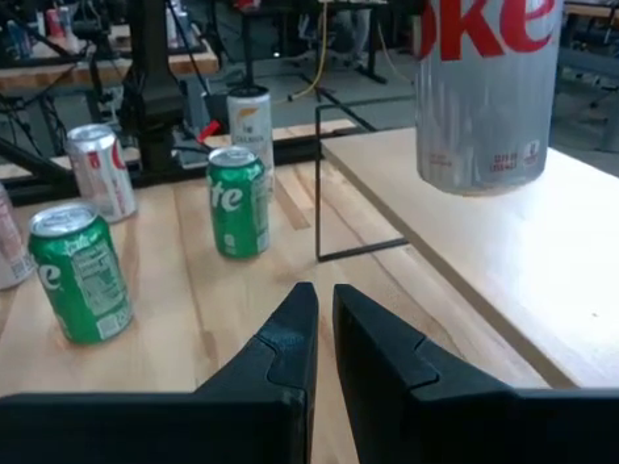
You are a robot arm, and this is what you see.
Query: Relative to my gripper, is the silver Diet Coke can @ (485, 41) on the left or the right?
Result: right
Query: on the wrist cam picture how far up or down is the silver Diet Coke can @ (485, 41) from where the fingers aim
Give it in centimetres.
Result: up: 7.0 cm
Query: left/right distance from the fingertips to the light wood board @ (573, 255)
Give it in centimetres.
Result: right: 15.7 cm
Query: Given the gripper's current pointing direction, how far ahead of the fingertips is the light wood board @ (573, 255) (centimetres)?
Result: 14.0 cm
Query: Would the hand remain short of the silver Diet Coke can @ (485, 41) following a 20 cm forward move along its axis?
Result: no
